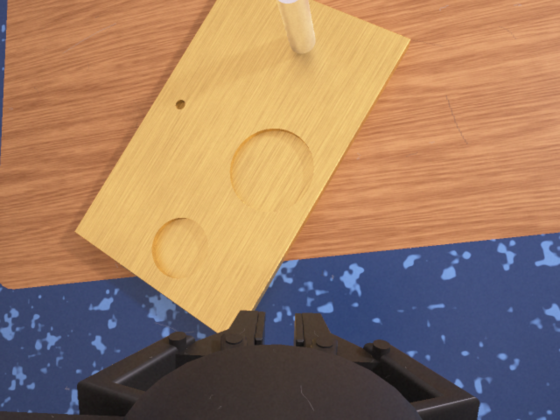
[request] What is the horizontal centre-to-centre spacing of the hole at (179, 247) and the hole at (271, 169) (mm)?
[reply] Approx. 69 millimetres
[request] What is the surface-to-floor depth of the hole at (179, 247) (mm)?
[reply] Approx. 4 millimetres
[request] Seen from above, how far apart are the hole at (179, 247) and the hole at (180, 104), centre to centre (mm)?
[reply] Approx. 88 millimetres
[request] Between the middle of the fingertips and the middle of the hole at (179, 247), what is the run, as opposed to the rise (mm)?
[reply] Approx. 82 millimetres
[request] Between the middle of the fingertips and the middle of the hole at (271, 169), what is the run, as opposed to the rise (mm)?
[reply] Approx. 80 millimetres
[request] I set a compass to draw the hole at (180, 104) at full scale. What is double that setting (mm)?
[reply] Approx. 6 millimetres
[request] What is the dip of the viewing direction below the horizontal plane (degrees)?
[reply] Approx. 75 deg
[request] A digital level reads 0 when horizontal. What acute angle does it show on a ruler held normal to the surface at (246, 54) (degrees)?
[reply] Approx. 90 deg
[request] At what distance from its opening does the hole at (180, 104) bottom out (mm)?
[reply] Approx. 4 millimetres
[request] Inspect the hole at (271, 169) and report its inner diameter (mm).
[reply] Approx. 49 millimetres
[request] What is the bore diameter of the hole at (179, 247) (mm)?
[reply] Approx. 35 millimetres
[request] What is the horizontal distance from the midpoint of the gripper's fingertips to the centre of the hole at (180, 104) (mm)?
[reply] Approx. 145 millimetres
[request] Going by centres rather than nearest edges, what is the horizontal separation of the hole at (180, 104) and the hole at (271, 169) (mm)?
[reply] Approx. 73 millimetres
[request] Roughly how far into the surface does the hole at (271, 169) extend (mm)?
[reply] Approx. 4 millimetres
